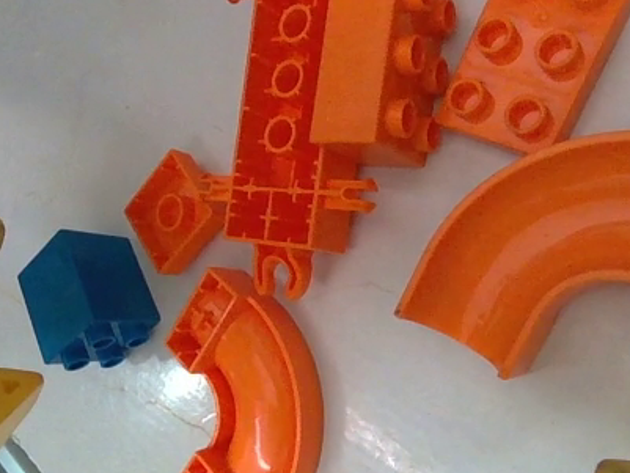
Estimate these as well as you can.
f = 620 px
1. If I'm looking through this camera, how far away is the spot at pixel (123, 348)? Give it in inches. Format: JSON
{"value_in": 8}
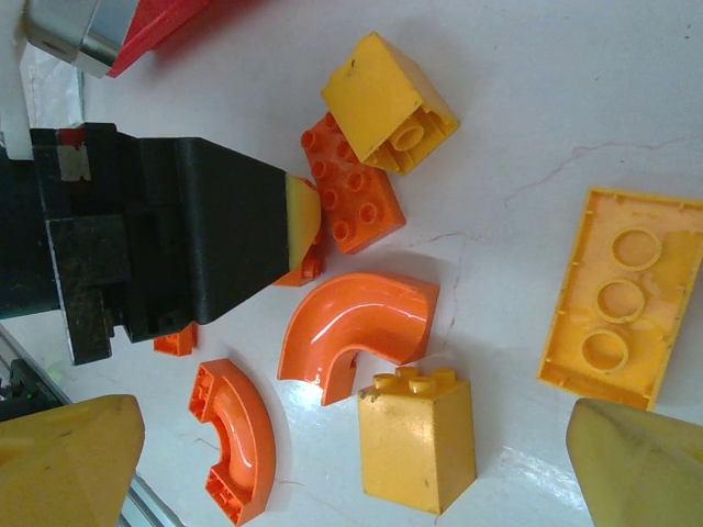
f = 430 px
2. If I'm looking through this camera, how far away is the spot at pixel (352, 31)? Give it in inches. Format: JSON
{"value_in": 8}
